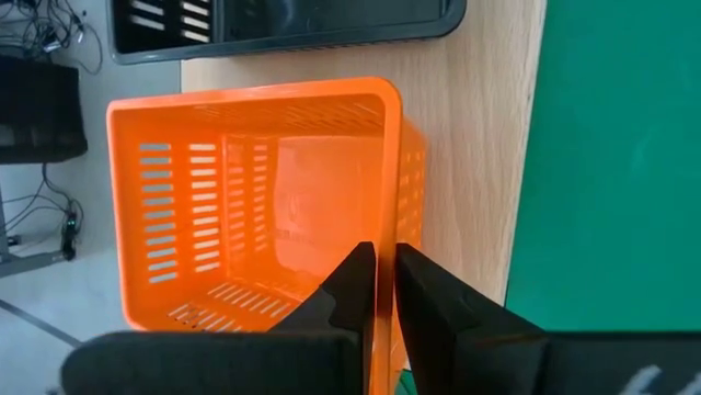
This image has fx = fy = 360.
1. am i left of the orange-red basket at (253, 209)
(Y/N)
N
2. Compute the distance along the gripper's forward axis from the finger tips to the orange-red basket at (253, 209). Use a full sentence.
Measured along the approach axis, the fingertips are short of the orange-red basket at (253, 209) by 0.093 m.
